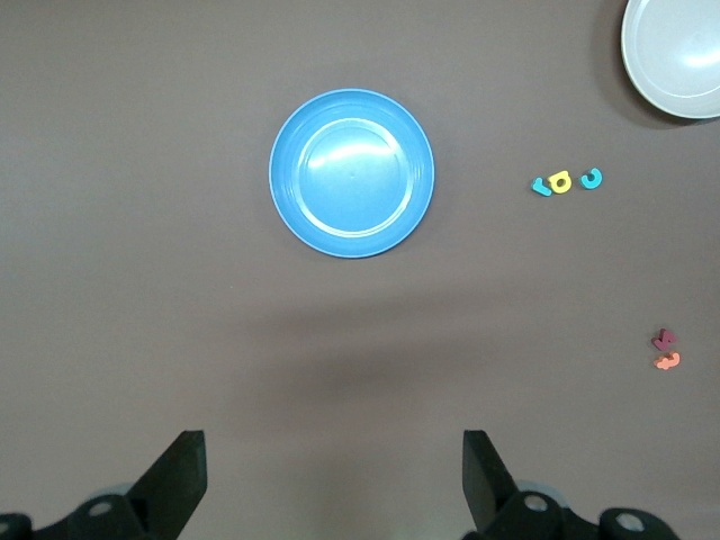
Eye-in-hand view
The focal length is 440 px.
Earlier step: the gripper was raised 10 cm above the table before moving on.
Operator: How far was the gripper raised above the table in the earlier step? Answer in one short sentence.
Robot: The gripper was raised 10 cm above the table.
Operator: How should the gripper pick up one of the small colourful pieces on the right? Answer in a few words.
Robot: Pinch it gently from the sides.
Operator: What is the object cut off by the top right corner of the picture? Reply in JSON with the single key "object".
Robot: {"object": "white plate"}
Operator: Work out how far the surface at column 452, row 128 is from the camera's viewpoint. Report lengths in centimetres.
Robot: 53.4 centimetres
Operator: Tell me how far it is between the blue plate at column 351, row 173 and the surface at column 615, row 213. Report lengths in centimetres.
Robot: 33.9 centimetres
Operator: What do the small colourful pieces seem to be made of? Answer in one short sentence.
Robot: They seem to be made of plastic or foam.
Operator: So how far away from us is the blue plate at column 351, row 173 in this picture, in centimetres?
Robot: 53.9 centimetres
